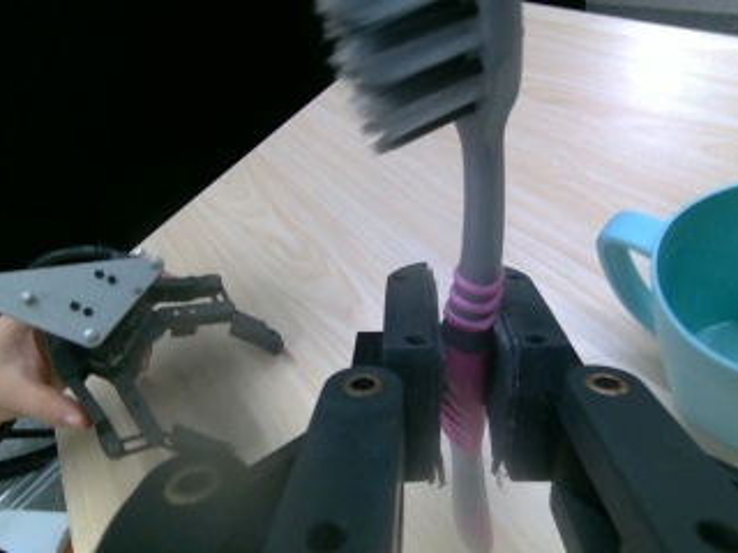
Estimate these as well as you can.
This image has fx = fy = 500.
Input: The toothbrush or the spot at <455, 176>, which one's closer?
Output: toothbrush
